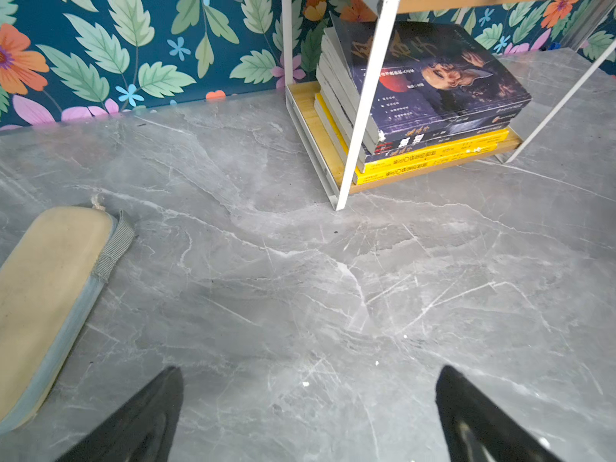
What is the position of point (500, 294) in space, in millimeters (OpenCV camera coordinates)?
(218, 68, 289)

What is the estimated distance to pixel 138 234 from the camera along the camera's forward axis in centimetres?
29.5

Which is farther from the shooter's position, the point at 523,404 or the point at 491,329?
the point at 491,329

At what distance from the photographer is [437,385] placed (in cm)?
9.6

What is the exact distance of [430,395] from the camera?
0.235 metres

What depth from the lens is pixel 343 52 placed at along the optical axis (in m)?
0.279

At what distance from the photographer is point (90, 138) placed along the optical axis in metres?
0.361

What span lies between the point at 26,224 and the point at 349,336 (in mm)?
374

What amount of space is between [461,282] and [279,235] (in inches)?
8.51

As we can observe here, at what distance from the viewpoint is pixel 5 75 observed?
1.110 ft

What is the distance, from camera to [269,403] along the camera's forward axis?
22.4cm

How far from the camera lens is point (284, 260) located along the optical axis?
0.955ft

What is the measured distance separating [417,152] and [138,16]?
1.284 feet

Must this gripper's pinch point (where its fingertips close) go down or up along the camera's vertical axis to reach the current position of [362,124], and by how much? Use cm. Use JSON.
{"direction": "up", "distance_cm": 13.8}

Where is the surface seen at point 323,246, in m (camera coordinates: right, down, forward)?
(0.017, 0.017, 0.303)

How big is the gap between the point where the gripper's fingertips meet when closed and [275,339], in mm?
166

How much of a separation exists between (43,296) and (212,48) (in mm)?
365

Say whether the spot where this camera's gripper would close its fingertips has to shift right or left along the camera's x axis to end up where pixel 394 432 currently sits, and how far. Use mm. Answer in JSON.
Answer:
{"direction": "right", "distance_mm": 75}

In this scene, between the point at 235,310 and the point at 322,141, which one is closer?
the point at 235,310

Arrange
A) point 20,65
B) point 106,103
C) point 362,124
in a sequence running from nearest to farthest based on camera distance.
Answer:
point 362,124, point 20,65, point 106,103

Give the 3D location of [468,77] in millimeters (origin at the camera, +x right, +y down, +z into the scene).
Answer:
(190, -170, 306)

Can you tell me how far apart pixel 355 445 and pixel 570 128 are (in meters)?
0.591

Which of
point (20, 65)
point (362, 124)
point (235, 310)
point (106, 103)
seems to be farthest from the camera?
point (106, 103)

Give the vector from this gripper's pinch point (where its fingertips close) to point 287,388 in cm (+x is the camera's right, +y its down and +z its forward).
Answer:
(-1.9, 8.0, 13.7)

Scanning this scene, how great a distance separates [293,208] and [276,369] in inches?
6.75

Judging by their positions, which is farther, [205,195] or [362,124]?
[205,195]

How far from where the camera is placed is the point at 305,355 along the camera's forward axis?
9.63 inches
